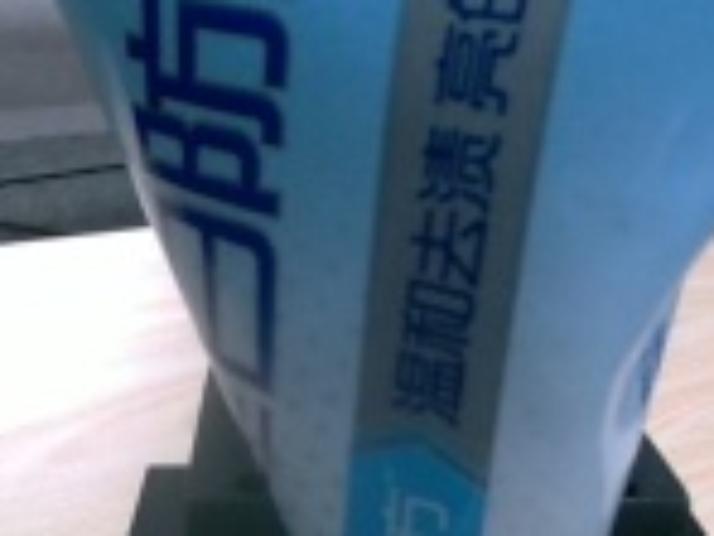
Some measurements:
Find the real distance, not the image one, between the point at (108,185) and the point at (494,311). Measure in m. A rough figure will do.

1.60m

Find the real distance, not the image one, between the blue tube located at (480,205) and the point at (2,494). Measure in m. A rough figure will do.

0.30m

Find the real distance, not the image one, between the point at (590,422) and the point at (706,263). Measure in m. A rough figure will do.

0.53m

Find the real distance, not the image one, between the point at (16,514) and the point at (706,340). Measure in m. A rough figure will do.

0.34m

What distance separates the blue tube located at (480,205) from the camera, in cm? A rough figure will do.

6cm

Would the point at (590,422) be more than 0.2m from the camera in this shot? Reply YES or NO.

NO

